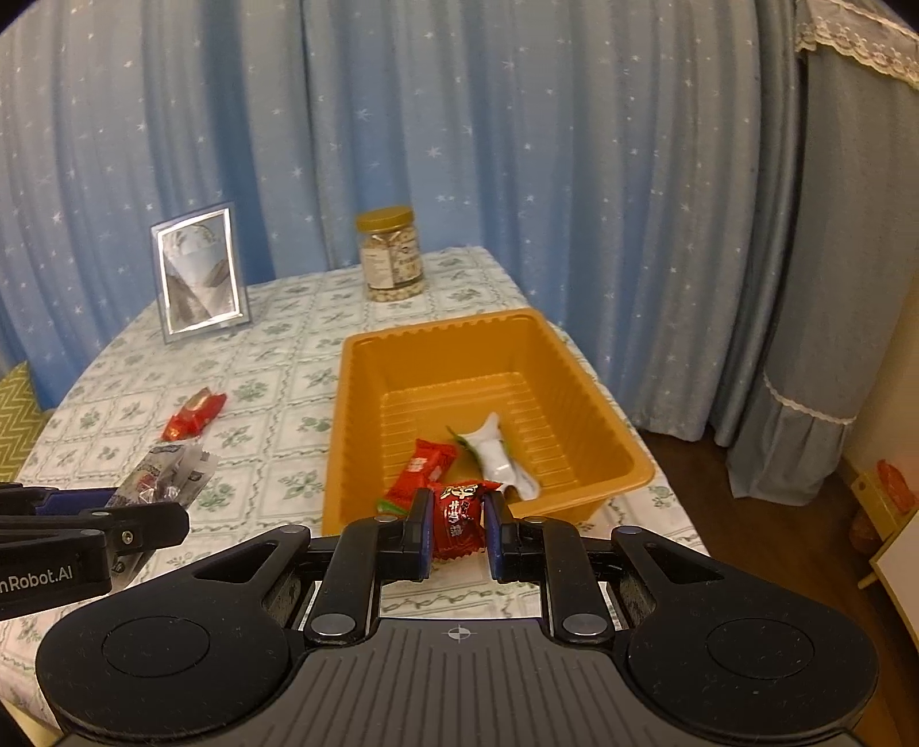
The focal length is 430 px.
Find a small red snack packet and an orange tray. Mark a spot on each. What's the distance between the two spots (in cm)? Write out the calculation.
Small red snack packet: at (458, 518), depth ≈ 12.9 cm
Orange tray: at (626, 454), depth ≈ 27.5 cm
Offset across the image ≈ 11.4 cm
Depth offset = 27.5 - 12.9 = 14.6 cm
Distance = √(offset across the image² + depth offset²) = √(11.4² + 14.6²) = 18.5 cm
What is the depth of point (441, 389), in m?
0.463
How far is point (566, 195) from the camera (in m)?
0.918
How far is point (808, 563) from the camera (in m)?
0.916
